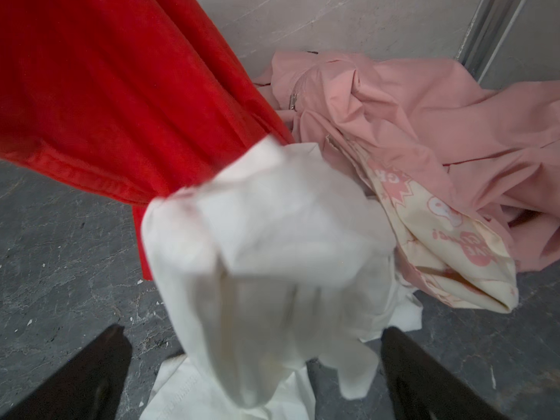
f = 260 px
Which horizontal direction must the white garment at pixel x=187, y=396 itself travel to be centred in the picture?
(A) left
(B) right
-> (B)
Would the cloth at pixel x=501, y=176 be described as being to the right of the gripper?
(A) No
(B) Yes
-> (B)
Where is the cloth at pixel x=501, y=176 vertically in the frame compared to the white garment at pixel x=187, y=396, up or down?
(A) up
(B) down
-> (A)
